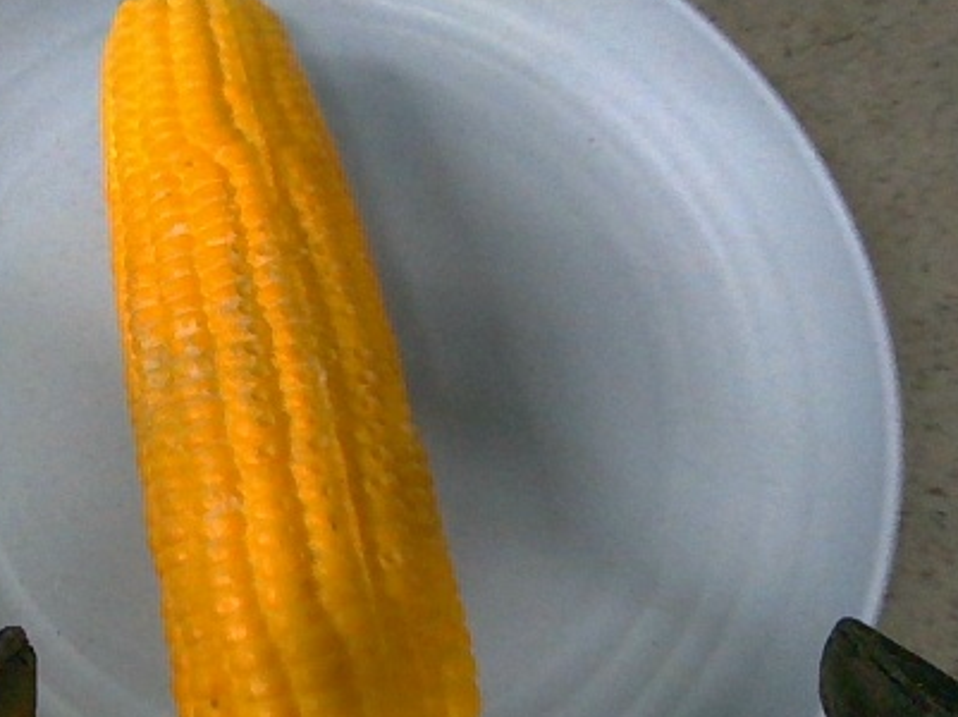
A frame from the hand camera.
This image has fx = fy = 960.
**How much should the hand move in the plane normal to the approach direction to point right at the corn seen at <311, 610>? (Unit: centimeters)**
1.3 cm to the left; 2.5 cm down

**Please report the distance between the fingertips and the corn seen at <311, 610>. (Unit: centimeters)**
4.6 cm

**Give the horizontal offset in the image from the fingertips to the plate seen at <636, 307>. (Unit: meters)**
0.057 m to the right

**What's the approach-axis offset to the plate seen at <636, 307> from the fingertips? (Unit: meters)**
0.124 m

